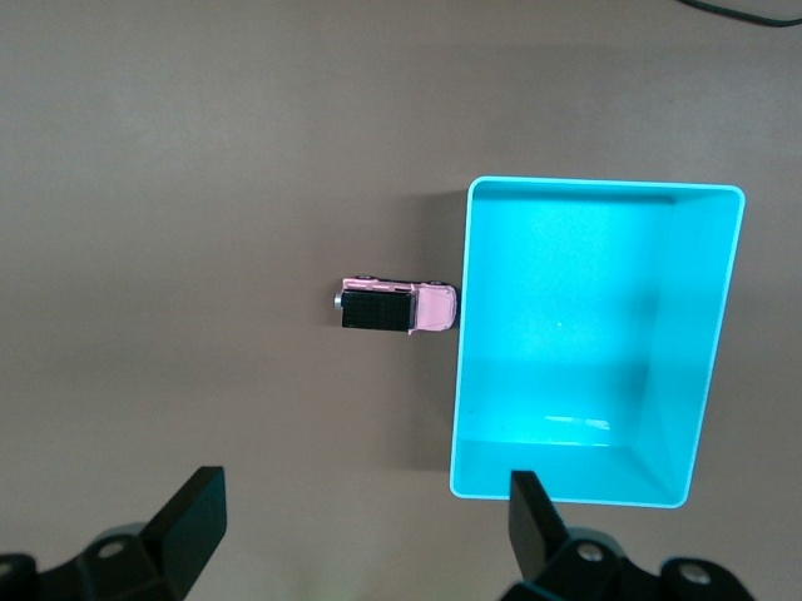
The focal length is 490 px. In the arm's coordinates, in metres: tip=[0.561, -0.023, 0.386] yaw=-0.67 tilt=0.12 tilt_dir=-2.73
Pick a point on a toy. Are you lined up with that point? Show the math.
Toy: pixel (392, 306)
Going straight down, the gripper lands at: (408, 288)
Error right in the image ≈ -0.016 m
Error up in the image ≈ -0.017 m
Image right, in the arm's axes = (cos(yaw), sin(yaw)) = (cos(-0.67), sin(-0.67)) = (0.784, -0.621)
Image up, in the arm's axes = (-sin(yaw), cos(yaw)) = (0.621, 0.784)
Move = error right * image right + error up * image up = -0.016 * (0.784, -0.621) + (-0.017) * (0.621, 0.784) = (-0.023, -0.003) m
Target = tip + move = (0.561, -0.023) + (-0.023, -0.003) = (0.538, -0.026) m
Distance to move = sqrt((-0.023)^2 + (-0.003)^2) = 0.023 m
Lined up (within 0.02 m)? 0.023 >= 0.02, so no
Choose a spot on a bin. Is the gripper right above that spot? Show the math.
Bin: pixel (702, 326)
Going straight down, the gripper lands at: (408, 288)
Error right in the image ≈ 0.272 m
Error up in the image ≈ -0.026 m
Image right, in the arm's axes = (cos(yaw), sin(yaw)) = (cos(-0.67), sin(-0.67)) = (0.784, -0.621)
Image up, in the arm's axes = (-sin(yaw), cos(yaw)) = (0.621, 0.784)
Move = error right * image right + error up * image up = 0.272 * (0.784, -0.621) + (-0.026) * (0.621, 0.784) = (0.197, -0.189) m
Target = tip + move = (0.561, -0.023) + (0.197, -0.189) = (0.758, -0.212) m
Distance to move = sqrt(0.197^2 + (-0.189)^2) = 0.273 m
Lined up (within 0.02 m)? 0.273 >= 0.02, so no
